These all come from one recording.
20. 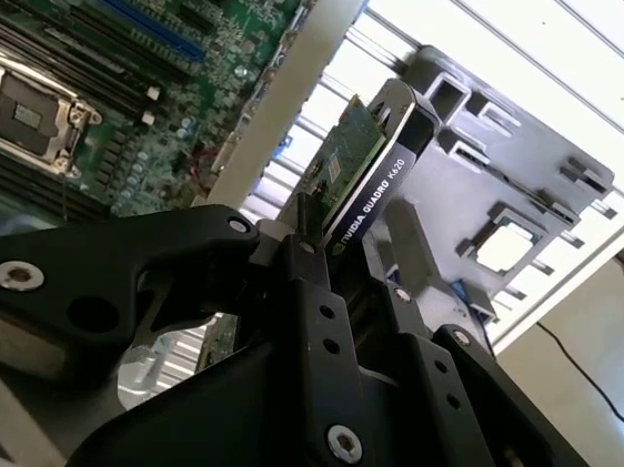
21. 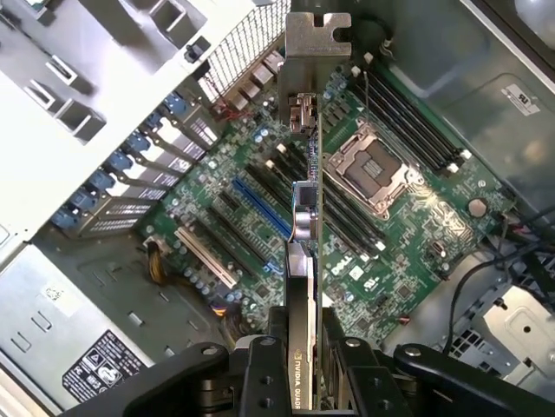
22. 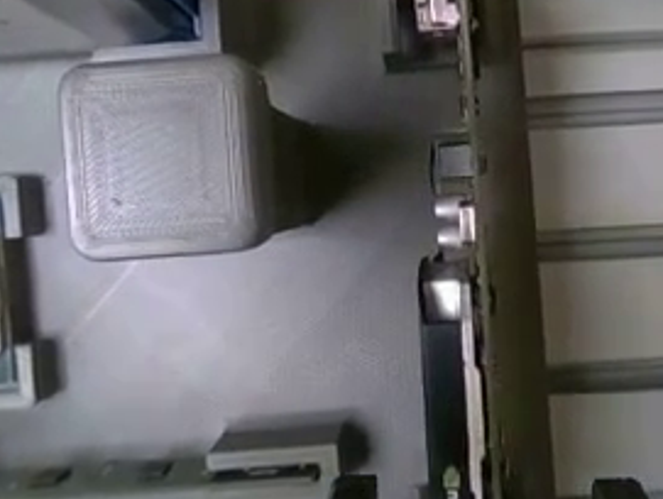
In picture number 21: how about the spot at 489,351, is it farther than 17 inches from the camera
No.
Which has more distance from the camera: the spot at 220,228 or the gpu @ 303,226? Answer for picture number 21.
The spot at 220,228.
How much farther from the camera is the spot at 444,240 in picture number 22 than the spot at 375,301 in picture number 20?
3.5 inches.
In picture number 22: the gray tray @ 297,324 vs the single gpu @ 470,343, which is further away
The gray tray.
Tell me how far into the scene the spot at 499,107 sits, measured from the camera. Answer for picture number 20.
13.3 inches.
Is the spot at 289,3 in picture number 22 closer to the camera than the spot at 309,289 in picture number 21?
No.
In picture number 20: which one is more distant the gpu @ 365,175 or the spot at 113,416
The gpu @ 365,175.
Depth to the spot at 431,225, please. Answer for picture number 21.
14.9 inches.
